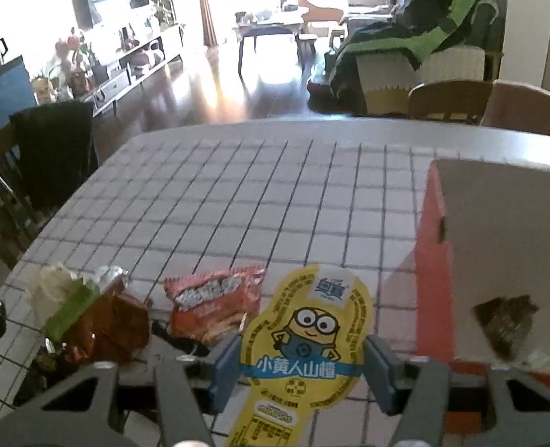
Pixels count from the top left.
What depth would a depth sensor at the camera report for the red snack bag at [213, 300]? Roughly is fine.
Around 320 mm.
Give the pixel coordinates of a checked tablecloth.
[236, 195]
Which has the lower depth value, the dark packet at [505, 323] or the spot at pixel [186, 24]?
The dark packet at [505, 323].
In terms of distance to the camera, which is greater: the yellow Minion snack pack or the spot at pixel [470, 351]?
The spot at pixel [470, 351].
